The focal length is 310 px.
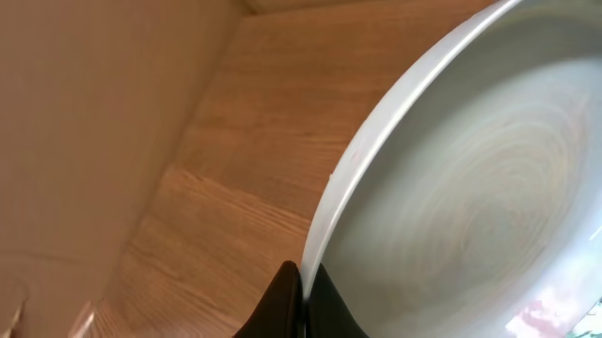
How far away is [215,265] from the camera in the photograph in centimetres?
46.6

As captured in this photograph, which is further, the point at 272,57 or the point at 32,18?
the point at 272,57

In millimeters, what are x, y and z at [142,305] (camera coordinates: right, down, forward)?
(-274, 232, 516)

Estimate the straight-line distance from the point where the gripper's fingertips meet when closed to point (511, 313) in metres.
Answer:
0.14

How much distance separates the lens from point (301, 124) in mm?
482

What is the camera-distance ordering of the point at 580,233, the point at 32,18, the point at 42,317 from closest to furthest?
1. the point at 580,233
2. the point at 32,18
3. the point at 42,317

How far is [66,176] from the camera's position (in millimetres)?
488

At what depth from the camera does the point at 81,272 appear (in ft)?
1.77

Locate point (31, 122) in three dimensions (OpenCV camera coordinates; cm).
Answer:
(-39.4, -6.9, 43.8)

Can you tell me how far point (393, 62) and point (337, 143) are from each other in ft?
0.46

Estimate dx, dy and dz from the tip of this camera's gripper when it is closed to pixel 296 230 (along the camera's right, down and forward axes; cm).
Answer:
(-0.8, 4.8, 32.0)

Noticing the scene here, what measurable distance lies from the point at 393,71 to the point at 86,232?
57.4cm

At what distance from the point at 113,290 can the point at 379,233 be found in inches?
25.05

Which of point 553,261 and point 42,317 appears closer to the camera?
point 553,261

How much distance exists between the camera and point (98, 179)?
20.76 inches

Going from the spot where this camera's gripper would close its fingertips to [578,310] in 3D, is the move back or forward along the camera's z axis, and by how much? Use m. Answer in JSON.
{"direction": "forward", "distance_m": 0.059}

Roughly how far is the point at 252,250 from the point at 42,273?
1.180 ft

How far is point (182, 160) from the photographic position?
612 mm

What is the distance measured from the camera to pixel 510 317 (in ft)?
0.53

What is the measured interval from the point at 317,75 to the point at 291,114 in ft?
0.25

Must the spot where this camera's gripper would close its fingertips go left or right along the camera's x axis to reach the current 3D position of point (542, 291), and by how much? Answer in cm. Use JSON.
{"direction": "right", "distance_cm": 12.8}

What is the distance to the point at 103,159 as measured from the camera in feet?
1.73

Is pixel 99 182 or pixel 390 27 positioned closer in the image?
pixel 390 27

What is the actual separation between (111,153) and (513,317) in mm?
595

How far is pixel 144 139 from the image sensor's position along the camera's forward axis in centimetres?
57.6

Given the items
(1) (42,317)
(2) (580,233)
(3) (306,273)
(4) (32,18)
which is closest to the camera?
(3) (306,273)

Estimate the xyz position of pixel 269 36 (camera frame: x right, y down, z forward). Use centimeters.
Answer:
(-6.9, -27.2, 61.6)
